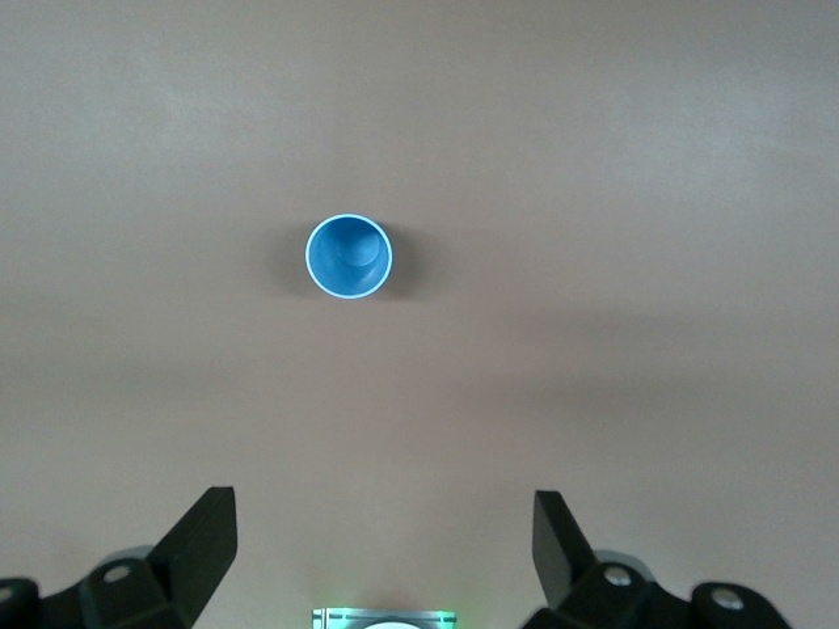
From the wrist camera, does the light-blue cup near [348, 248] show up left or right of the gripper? left
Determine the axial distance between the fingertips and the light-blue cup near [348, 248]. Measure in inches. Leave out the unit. 16.5
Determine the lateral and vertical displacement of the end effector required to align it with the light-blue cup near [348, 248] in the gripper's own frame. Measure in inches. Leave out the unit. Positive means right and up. (-2.7, 3.5)
